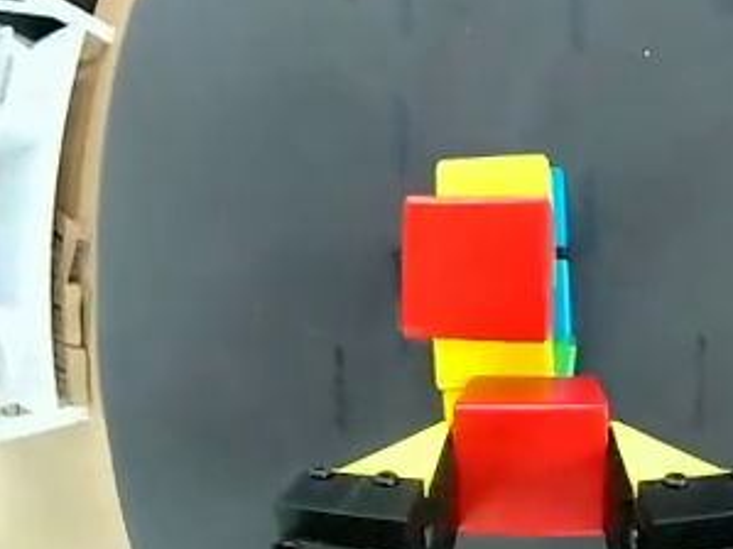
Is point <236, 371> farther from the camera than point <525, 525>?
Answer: Yes.
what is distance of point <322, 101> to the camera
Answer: Point <322, 101> sits about 251mm away.
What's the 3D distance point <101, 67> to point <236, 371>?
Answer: Around 1512mm, point to point.
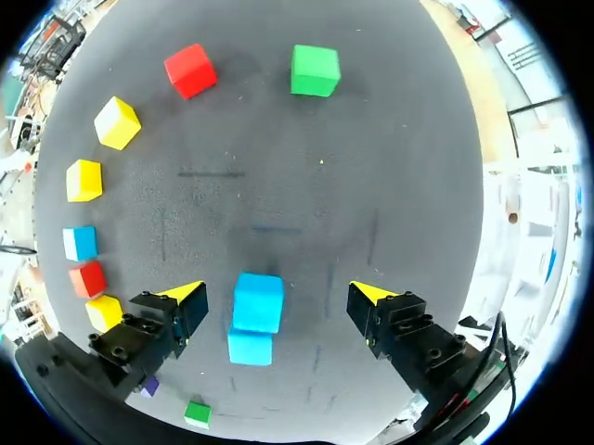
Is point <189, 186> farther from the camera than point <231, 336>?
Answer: Yes.
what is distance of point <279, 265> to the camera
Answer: Point <279, 265> sits about 138mm away.
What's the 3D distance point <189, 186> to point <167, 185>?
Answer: Around 20mm, point to point.
